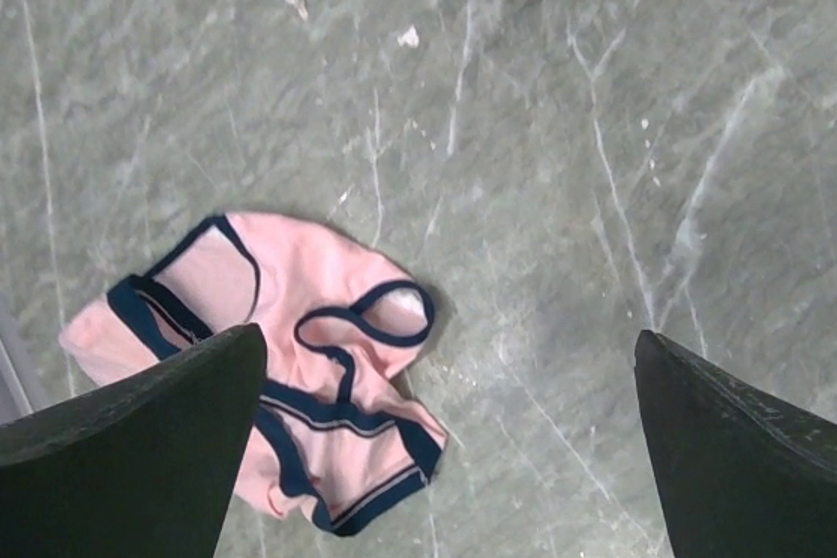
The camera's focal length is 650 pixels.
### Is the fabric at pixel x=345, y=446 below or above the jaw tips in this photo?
below

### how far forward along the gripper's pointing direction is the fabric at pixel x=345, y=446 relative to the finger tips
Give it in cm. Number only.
6.2

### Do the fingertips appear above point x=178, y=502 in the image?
yes

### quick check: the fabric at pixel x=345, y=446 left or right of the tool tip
left

